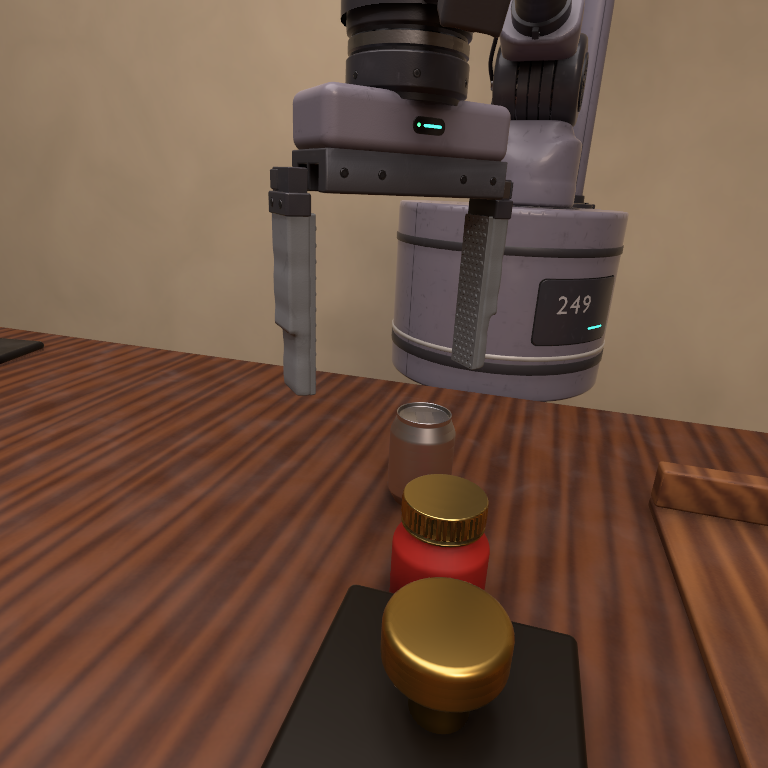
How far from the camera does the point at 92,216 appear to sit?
5.441 feet

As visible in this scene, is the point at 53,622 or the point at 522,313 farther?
the point at 522,313

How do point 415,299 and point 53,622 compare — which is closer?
point 53,622

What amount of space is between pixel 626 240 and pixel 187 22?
4.153 ft

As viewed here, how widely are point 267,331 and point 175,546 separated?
128.9cm

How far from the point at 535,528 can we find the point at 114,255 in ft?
5.522

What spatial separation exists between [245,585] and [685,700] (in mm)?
264

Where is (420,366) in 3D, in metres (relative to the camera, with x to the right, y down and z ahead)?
(0.054, -0.026, 0.786)

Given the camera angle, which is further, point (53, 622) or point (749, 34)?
point (749, 34)

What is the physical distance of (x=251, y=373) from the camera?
0.735 meters

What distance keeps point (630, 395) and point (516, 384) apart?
807 mm

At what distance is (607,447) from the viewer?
1.859ft

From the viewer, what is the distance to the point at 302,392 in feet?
0.961

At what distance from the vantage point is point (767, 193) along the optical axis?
1.170 meters

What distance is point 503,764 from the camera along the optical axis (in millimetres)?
216

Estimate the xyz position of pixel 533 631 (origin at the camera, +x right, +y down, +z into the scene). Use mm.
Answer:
(80, 133, 283)

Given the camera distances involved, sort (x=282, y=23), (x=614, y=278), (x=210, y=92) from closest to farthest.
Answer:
(x=614, y=278), (x=282, y=23), (x=210, y=92)

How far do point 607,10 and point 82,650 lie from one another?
98.5 cm

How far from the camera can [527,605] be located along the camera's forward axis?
0.342m

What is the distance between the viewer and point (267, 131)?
1.424 metres

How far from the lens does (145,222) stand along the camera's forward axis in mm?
1615

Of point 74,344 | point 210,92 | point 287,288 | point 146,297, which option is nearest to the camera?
point 287,288

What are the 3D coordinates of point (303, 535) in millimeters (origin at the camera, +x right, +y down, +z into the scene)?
(-61, 115, 400)
